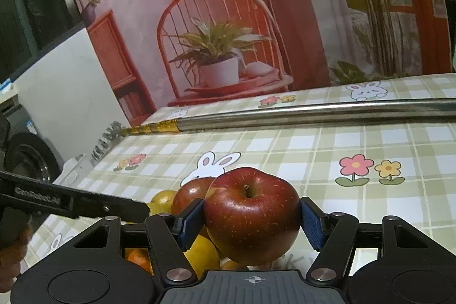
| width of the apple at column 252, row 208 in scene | 5.5 cm |
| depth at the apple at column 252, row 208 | 12.0 cm |
